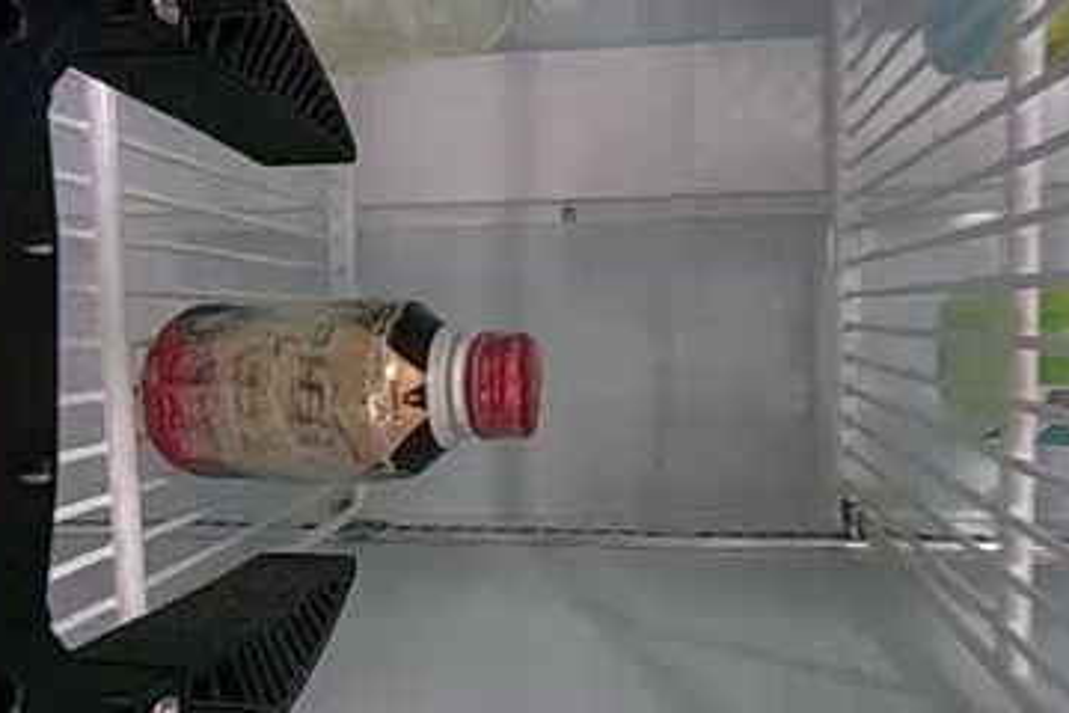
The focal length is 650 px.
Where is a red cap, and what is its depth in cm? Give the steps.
Pixel: (503, 387)
Endpoints: (503, 334), (503, 438)
Apparent span = 438 - 334 = 104 px
Physical span ≈ 3.5 cm
Depth = focal length · physical span / apparent span = 650 · 3.5 / 104 = 21.9 cm
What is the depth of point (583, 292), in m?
0.382
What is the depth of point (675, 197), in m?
0.368
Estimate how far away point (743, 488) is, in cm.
38.0
